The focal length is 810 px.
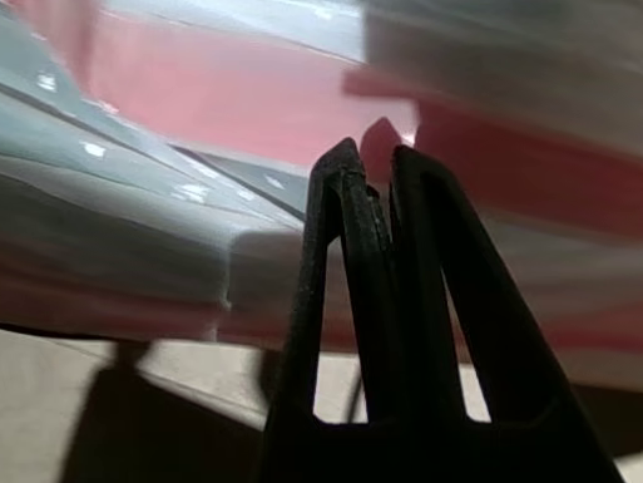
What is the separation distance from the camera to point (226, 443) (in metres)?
0.491

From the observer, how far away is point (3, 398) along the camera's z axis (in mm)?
526

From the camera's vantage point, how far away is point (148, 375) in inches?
19.63

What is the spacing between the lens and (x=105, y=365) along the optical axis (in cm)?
50.5
